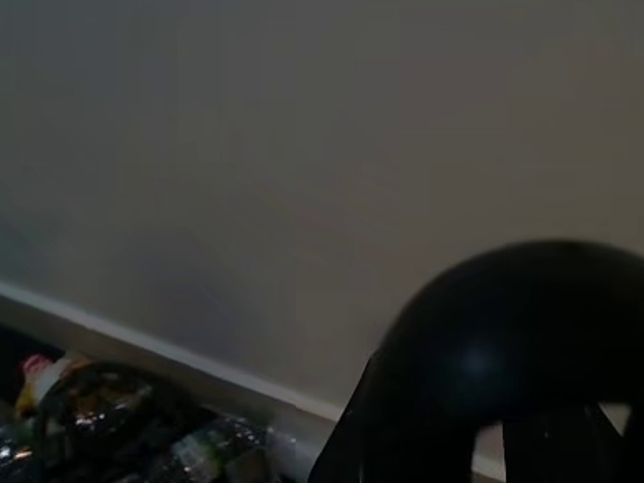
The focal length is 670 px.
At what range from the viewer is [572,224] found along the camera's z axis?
345mm

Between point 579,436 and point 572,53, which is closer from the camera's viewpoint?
point 579,436

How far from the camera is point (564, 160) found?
0.323 meters

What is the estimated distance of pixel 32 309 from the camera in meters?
0.668

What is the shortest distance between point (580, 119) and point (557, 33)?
4.4cm

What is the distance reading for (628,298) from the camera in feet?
0.280

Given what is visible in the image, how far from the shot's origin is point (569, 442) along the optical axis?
87mm

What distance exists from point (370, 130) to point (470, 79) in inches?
2.65

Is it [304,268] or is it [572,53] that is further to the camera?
[304,268]

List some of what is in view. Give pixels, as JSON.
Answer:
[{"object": "black rounded housing", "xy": [572, 391]}]

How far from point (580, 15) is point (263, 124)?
0.622ft

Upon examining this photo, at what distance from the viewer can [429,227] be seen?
1.278ft

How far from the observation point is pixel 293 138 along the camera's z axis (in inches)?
15.37

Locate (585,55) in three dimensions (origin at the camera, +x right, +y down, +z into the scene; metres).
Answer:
(0.117, -0.083, 0.284)

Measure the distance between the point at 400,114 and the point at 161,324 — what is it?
0.341 metres

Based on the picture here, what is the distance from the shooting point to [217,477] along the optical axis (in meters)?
0.577

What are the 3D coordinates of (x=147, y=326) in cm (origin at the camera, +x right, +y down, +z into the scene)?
(-15.5, 7.6, 61.1)
